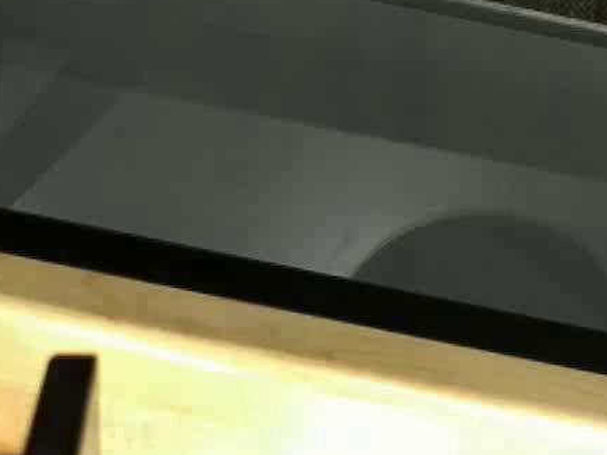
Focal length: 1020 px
Q1. Work out how far the point at (128, 180) is from the point at (553, 46). Give it in feet. Answer in JSON.
A1. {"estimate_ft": 1.8}

Q2. Which sits further from the lens, the point at (273, 235) or the point at (474, 381)? Answer in JSON.
A2. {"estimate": "point at (273, 235)"}

Q3. does the point at (217, 14) sit further than 6.8 ft away from the lens
Answer in JSON.
A3. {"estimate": false}

Q4. Tell me how far into the scene the point at (128, 180) sits, measured from the camera. Give it in feet. Answer in JSON.
A4. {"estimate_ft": 4.4}

Q5. How far does the camera sit from the point at (148, 34)? Give it in feet. Answer in JSON.
A5. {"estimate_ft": 4.2}

Q6. Need depth of the point at (553, 46) from the camera. Give it in feet. Answer in JSON.
A6. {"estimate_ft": 4.1}

Q7. Would you say the point at (428, 86) lies more than 3 ft from where the camera is? Answer in JSON.
A7. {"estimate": true}

